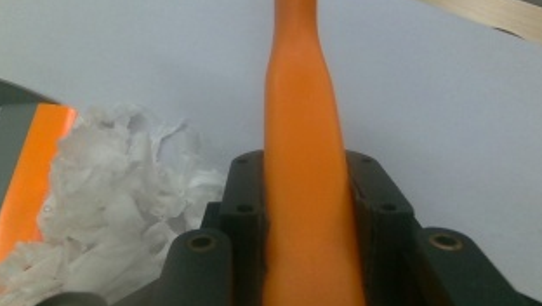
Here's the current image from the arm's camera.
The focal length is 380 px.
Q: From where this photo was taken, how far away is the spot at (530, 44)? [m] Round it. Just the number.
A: 0.27
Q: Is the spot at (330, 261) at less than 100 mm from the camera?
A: yes
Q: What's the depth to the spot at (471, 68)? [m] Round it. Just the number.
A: 0.24
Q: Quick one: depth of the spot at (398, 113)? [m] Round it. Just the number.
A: 0.21
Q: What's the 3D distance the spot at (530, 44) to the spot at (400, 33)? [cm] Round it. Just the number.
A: 10
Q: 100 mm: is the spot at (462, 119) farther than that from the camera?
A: yes
